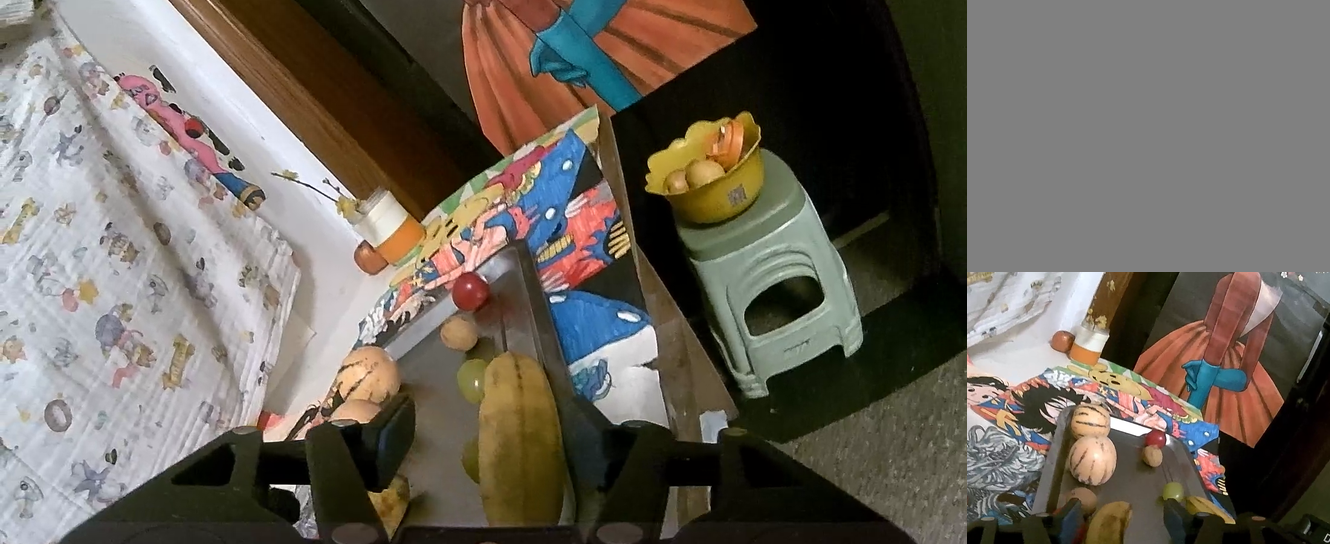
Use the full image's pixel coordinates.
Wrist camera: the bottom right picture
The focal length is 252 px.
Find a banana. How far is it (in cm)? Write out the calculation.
Position in the image: (1108, 535)
Edge pixels: (1085, 534), (1124, 537)
Size in pixels = √((1124 - 1085)² + (537 - 534)²) = 39 px
True size ≈ 2.9 cm
Distance = focal length × true size / size in pixels = 252 × 2.9 / 39 = 18.7 cm
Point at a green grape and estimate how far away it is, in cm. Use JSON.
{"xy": [1173, 491], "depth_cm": 28.2}
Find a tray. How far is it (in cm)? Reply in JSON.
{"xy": [1147, 479], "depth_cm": 31.5}
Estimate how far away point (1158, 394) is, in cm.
66.2
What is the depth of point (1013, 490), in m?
0.206
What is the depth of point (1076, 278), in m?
0.605
